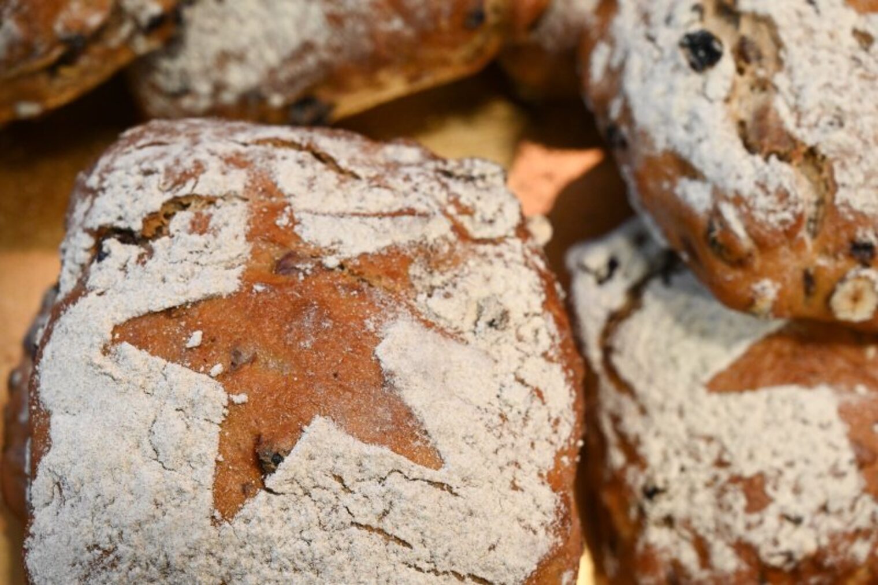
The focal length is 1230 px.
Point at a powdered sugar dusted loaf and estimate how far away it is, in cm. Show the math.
Location: (302, 371)
Edge pixels: (43, 340), (579, 406)
Apparent span = √((579 − 43)² + (406 − 340)²) = 540 px
Real span ≈ 13.5 cm
Distance = focal length × real span ÷ apparent span = 1230 × 13.5 ÷ 540 = 30.8 cm
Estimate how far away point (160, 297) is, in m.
0.309
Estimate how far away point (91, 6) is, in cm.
38.3
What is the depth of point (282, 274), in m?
0.314
